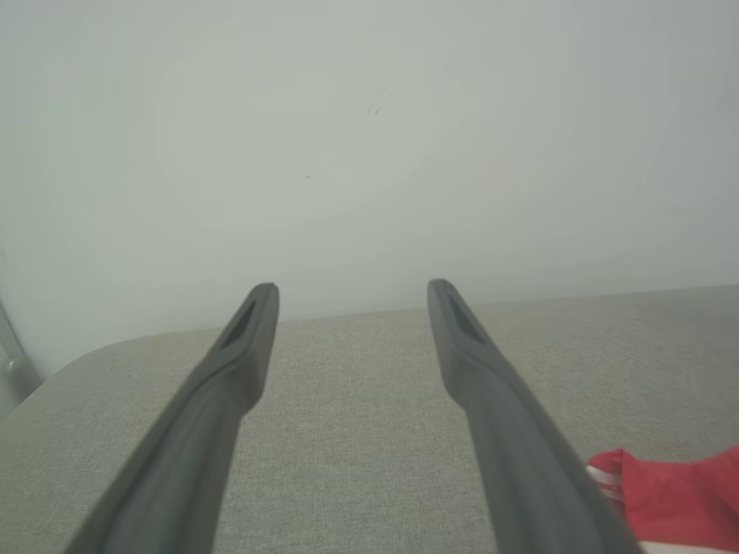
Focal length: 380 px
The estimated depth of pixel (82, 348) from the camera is 69.0 centimetres.
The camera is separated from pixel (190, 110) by 54.4 centimetres.
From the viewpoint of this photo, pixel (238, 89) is 53.7 centimetres away.
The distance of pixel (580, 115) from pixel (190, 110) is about 60.4 centimetres.
